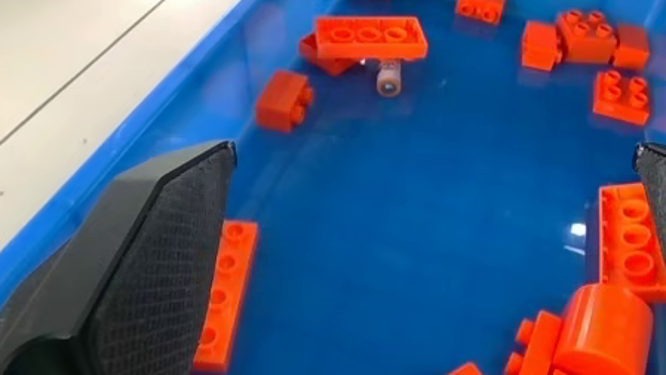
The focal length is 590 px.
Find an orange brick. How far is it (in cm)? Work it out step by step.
Position in the image: (239, 236)
Edge pixels: (209, 370), (242, 221)
Size in pixels = √((242 − 209)² + (370 − 221)²) = 153 px
True size ≈ 5.7 cm
Depth = focal length × true size / size in pixels = 590 × 5.7 / 153 = 22.0 cm
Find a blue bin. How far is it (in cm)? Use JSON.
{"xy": [423, 214], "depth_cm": 26.4}
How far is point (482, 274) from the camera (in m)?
0.244
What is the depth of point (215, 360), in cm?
19.8
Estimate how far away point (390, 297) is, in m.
0.232
